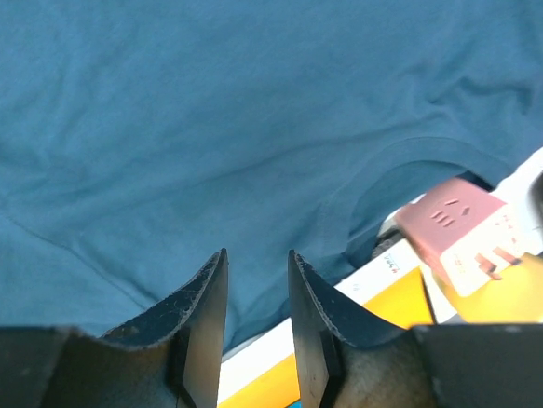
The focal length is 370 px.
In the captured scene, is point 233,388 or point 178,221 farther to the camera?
point 233,388

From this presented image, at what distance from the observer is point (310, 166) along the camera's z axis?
0.250 m

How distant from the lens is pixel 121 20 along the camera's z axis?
0.176 metres

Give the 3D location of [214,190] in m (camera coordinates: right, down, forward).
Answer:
(-0.036, -0.009, 0.231)

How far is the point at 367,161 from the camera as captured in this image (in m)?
0.266

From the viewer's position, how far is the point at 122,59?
18.3 centimetres

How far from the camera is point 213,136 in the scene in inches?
8.47

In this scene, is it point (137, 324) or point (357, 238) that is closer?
point (137, 324)

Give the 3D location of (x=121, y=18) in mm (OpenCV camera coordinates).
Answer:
(-73, -91, 176)

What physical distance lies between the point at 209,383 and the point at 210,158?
0.147 meters

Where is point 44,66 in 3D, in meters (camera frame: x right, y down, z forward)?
(-0.110, -0.066, 0.172)

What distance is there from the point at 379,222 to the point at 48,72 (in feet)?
0.779

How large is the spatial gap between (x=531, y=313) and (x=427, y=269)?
0.090 meters

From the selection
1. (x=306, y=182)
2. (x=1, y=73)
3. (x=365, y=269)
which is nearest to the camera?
(x=1, y=73)

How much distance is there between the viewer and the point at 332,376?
61 mm

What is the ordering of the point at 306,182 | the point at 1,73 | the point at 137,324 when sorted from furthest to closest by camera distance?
the point at 306,182, the point at 1,73, the point at 137,324

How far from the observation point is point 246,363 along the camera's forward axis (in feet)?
0.884

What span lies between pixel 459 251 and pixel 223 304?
0.192 metres

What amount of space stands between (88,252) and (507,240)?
285 mm

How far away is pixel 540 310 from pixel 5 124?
1.132 feet

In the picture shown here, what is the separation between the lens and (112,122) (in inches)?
7.60

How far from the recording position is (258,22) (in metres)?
0.200

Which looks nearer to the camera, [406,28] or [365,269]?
[406,28]
